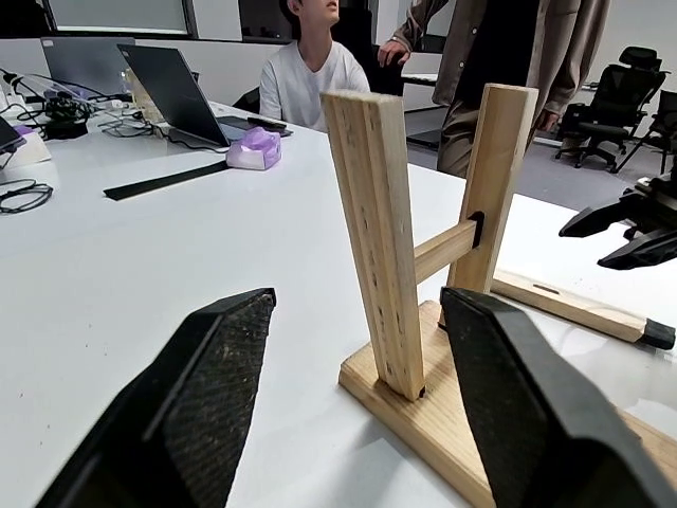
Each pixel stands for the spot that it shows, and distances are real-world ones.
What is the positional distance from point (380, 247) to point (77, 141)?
1.092 m

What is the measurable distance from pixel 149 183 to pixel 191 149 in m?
0.260

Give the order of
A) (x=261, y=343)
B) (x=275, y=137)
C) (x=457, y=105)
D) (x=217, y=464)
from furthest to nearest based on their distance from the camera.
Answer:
(x=457, y=105)
(x=275, y=137)
(x=261, y=343)
(x=217, y=464)

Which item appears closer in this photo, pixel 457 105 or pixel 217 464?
pixel 217 464

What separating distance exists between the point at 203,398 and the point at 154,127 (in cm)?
115.5

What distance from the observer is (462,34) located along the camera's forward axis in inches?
40.30

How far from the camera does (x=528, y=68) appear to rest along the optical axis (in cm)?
98.9

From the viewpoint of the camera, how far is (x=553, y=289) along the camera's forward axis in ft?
1.262

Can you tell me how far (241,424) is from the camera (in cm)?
7.6

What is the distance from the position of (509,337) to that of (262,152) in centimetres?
76.0

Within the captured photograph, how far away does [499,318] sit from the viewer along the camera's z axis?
69mm

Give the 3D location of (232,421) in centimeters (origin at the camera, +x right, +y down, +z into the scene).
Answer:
(-2.6, 3.3, 7.2)

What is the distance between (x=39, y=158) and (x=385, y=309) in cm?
91.6

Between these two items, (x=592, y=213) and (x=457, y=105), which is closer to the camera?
(x=592, y=213)

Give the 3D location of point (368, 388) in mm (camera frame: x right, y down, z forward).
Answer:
(17, 93, 261)

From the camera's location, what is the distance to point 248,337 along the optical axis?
8.2cm

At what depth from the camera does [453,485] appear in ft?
0.721

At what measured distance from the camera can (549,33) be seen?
933 mm

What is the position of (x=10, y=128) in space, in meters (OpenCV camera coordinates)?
(-0.686, -0.296, 0.635)

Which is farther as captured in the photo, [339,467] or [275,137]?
[275,137]

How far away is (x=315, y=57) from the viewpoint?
110.9 centimetres

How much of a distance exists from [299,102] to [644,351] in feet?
4.003

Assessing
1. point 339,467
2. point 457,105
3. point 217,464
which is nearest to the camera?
point 217,464
